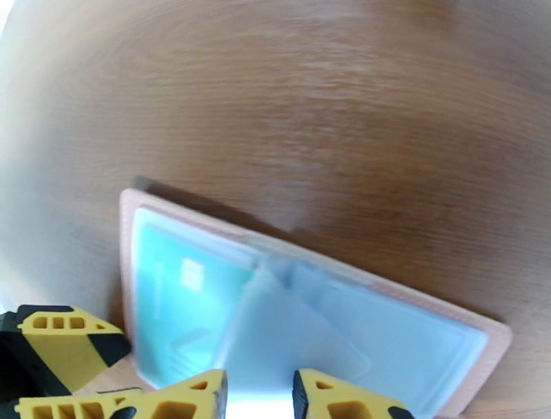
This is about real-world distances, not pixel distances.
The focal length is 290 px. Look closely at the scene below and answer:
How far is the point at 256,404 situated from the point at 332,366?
4.4 centimetres

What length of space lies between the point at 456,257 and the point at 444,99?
4.8 cm

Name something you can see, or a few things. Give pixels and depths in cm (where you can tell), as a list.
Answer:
- loose clear leaf [289,331]
- teal card [180,290]: 11.1 cm
- holder [126,241]: 12.1 cm

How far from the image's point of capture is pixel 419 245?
79mm

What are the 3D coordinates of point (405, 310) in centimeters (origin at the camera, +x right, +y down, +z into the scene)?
(4.2, 2.6, 8.2)

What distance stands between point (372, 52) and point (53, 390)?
0.207m

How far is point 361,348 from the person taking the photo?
0.090 metres

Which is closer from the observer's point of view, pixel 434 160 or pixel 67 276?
pixel 434 160

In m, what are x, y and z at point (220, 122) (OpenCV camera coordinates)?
(-0.018, -0.036, 0.095)

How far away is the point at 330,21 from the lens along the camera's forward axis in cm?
7.3

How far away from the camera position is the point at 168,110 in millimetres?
102

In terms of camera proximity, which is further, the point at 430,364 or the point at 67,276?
the point at 67,276

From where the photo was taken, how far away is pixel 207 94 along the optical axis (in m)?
0.094

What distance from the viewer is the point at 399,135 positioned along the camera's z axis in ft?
0.246

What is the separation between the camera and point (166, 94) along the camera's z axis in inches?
3.95

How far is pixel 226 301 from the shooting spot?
0.104m

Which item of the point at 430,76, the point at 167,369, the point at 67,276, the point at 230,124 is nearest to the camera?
the point at 430,76

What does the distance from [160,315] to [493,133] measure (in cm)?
14.7
